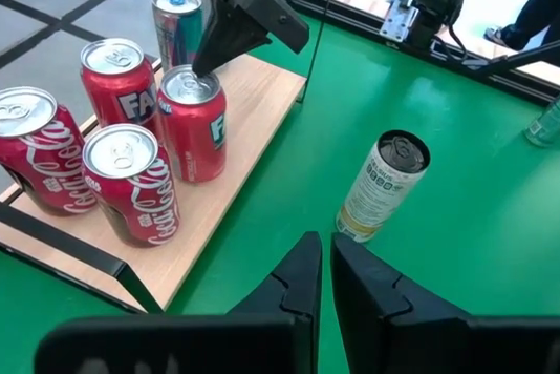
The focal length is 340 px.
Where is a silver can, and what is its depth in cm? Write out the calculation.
Pixel: (396, 164)
Opposite edges: (360, 172), (402, 200)
Span in pixels = sqrt((402 - 360)^2 + (200 - 172)^2) = 50 px
True span: about 5.1 cm
Depth = focal length * true span / span in pixels = 340 * 5.1 / 50 = 34.7 cm
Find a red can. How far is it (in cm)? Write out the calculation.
Pixel: (30, 136)
Opposite edges: (11, 177), (73, 122)
Span in pixels = sqrt((73 - 11)^2 + (177 - 122)^2) = 83 px
True span: about 6.7 cm
Depth = focal length * true span / span in pixels = 340 * 6.7 / 83 = 27.4 cm
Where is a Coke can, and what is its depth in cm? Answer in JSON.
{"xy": [126, 160], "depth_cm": 25.5}
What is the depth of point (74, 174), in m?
0.301
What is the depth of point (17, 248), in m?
0.318
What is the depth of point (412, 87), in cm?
65.4
